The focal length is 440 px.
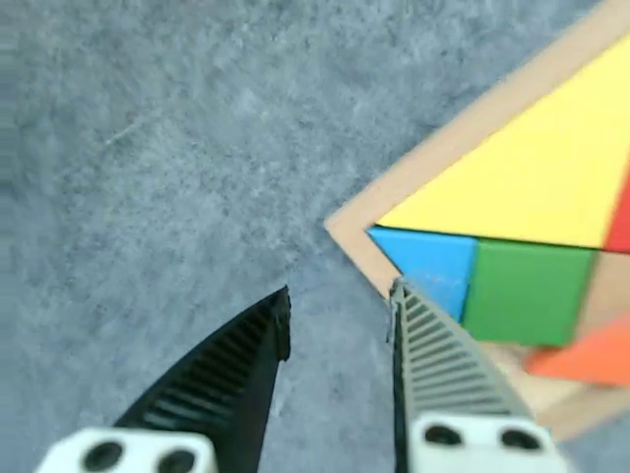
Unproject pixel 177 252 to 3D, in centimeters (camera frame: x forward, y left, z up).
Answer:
(16.1, 5.0, -0.5)

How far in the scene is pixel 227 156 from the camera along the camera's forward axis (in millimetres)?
148

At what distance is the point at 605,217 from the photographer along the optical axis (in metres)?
0.13

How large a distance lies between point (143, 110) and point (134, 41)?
0.02 m

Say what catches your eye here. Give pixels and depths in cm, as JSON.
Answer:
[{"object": "blue triangle", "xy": [433, 267], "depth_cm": 14.4}, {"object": "worktop", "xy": [149, 149], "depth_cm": 15.0}]

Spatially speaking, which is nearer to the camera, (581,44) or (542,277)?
(581,44)

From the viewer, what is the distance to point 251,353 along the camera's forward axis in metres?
0.10

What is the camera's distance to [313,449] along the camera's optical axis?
18.5cm

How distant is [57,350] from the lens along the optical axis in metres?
0.18

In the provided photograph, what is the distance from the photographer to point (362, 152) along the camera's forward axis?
0.14 m

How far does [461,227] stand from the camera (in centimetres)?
13.9

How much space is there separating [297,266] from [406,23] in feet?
0.28

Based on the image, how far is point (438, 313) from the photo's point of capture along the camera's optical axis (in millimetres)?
111

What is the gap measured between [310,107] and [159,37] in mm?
51

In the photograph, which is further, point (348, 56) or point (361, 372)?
point (361, 372)

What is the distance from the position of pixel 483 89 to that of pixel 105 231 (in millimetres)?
135

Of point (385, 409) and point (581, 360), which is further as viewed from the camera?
point (385, 409)

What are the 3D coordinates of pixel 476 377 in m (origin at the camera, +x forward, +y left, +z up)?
(0.089, -0.032, -0.028)
